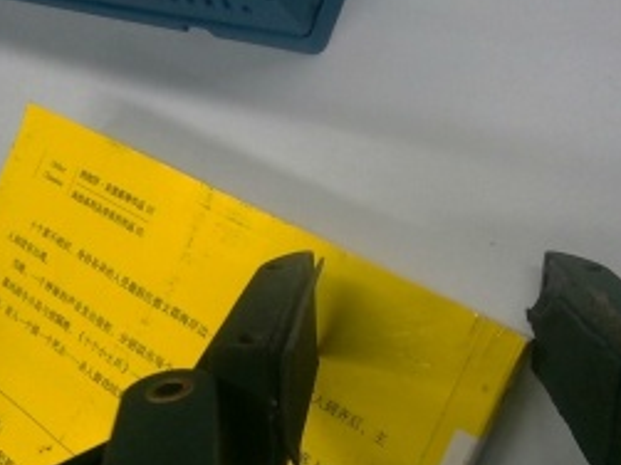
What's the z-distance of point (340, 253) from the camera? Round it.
0.10 meters
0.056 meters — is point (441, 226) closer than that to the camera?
no
